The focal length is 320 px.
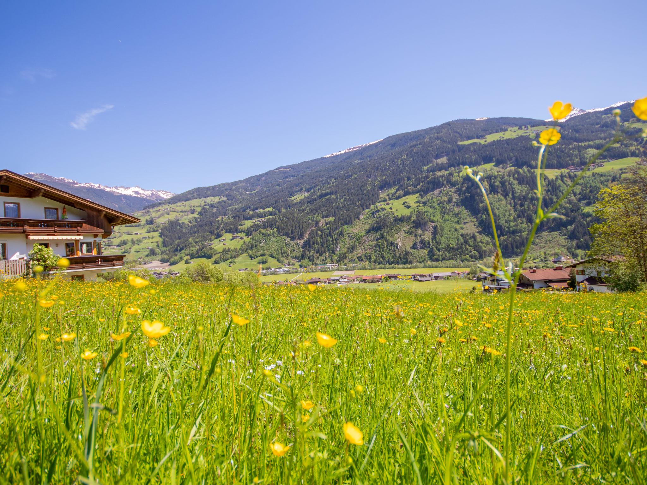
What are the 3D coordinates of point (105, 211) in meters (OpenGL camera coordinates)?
(-17.98, 2.55, -26.73)

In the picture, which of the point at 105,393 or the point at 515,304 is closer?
the point at 105,393

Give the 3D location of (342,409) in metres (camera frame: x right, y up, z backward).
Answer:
(0.09, -0.76, -1.48)

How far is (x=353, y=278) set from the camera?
102 ft

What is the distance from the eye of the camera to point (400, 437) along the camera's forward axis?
128 centimetres

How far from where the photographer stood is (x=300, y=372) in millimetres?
1953

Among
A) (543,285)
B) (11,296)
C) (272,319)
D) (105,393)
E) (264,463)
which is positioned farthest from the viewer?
(543,285)

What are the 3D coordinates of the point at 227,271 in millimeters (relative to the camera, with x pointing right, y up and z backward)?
(-15883, -4804, -53750)

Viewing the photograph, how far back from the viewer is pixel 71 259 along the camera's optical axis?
2084 centimetres

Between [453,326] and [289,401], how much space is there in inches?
103

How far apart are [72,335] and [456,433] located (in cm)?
147

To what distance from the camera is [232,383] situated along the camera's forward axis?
108 cm

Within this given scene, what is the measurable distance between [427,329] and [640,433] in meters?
1.48

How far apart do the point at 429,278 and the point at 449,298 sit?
236ft

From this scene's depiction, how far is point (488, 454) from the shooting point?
1108 millimetres

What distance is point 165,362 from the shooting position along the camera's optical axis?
1.30m

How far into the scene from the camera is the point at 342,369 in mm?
1938

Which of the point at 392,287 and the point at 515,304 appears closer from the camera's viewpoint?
the point at 515,304

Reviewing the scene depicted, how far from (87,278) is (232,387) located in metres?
30.7

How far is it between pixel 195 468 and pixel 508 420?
91 cm

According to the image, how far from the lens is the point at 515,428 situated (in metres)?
1.46

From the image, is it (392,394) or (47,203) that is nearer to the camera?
(392,394)

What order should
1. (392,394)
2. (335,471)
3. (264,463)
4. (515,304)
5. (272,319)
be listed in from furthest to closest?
(515,304) → (272,319) → (392,394) → (264,463) → (335,471)
